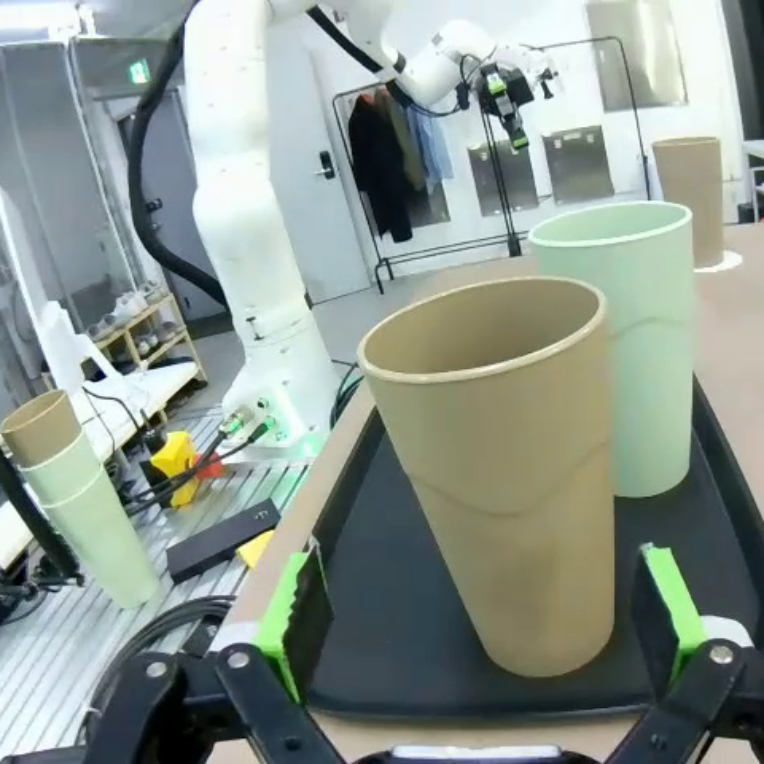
> If you set aside whichever of the mint cup near (629, 247) and the tan cup near (487, 374) is farther from the camera, is the tan cup near (487, 374) what remains?
yes
> Sorting by position in the frame with the highest in the image listed first, which of the mint cup near (629, 247) or the tan cup near (487, 374) comes first?
the mint cup
> If a finger tracing straight across the picture must touch the mint cup near (629, 247) before the tan cup near (487, 374), does it start from the right or left?
right
> Reading the scene right to left like a line of text, which comes first, the tan cup near (487, 374) or the mint cup near (629, 247)?
the mint cup
> Starting a slow upward pan at the bottom of the picture, which would a viewer see before the other: the mint cup near (629, 247) or the tan cup near (487, 374)?
the tan cup
